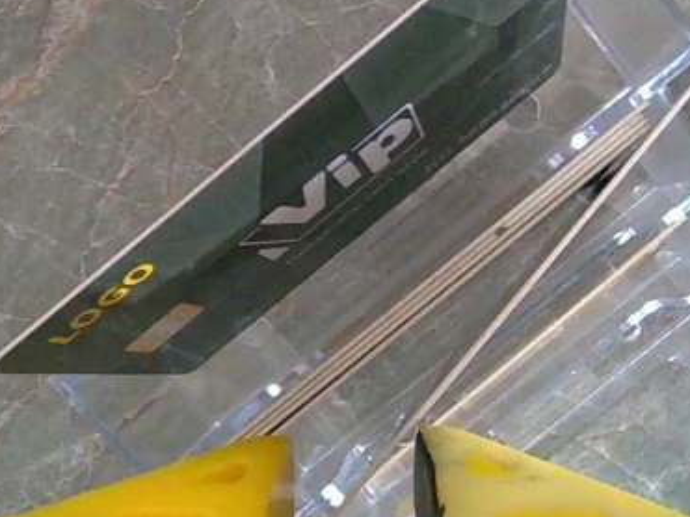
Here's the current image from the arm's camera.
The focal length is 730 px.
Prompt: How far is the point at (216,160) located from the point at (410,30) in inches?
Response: The vector from the point at (216,160) to the point at (410,30) has a length of 4.9 inches.

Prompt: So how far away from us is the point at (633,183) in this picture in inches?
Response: In camera coordinates, the point at (633,183) has a depth of 7.7 inches.

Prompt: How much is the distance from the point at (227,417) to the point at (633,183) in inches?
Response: The point at (227,417) and the point at (633,183) sit about 5.0 inches from each other.

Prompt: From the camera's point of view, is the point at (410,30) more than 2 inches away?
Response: Yes

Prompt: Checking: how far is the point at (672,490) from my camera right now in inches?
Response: The distance from the camera to the point at (672,490) comes out to 8.4 inches.

